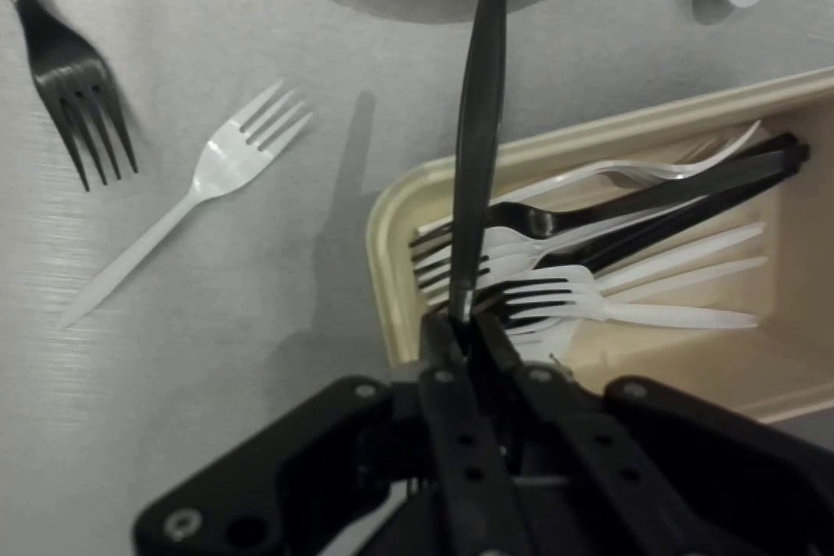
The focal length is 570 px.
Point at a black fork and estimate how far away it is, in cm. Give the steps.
Location: (69, 70)
Endpoints: (43, 100), (110, 71)
Size in the image = √((110 − 43)² + (100 − 71)²) = 73 px
Actual size ≈ 2.7 cm
Depth = focal length × actual size ÷ size in the image = 570 × 2.7 ÷ 73 = 21.1 cm
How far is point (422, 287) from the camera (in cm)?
24.3
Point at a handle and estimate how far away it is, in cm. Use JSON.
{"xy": [97, 290], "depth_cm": 24.6}
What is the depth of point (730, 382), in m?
0.267
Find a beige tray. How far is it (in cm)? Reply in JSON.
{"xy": [767, 371], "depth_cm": 26.7}
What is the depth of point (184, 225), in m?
0.244
